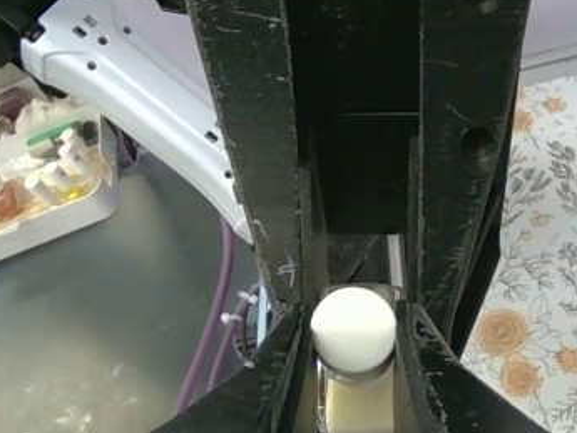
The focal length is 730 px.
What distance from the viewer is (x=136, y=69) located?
470mm

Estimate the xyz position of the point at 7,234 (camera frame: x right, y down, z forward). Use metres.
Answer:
(-0.286, 0.019, 0.771)

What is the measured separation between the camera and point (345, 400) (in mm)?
142

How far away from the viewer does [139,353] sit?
0.654 metres

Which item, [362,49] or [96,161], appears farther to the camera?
[96,161]

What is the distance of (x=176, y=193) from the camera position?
771 millimetres

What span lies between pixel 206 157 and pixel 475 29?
13.43 inches

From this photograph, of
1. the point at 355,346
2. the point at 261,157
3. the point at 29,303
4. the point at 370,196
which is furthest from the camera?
the point at 29,303

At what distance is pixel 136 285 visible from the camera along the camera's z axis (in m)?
0.708

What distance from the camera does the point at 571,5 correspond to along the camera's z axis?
0.724 meters

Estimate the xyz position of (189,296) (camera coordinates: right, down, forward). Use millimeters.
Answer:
(-89, 74, 675)

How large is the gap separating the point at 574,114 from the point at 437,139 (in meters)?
0.541

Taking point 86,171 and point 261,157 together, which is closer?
point 261,157

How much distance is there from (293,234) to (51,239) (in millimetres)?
673

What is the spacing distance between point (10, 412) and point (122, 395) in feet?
0.375

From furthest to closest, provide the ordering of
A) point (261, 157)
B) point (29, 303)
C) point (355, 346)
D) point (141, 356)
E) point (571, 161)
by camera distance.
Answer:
point (29, 303), point (141, 356), point (571, 161), point (261, 157), point (355, 346)

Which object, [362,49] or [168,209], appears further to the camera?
[168,209]

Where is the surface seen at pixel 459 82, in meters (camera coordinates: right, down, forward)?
(0.036, -0.028, 0.150)

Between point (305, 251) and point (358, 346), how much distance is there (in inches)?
1.61

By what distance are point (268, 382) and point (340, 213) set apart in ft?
0.362

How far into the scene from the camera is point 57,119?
87.1 centimetres

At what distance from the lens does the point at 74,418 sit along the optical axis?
2.093 ft

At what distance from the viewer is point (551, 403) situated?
489 millimetres
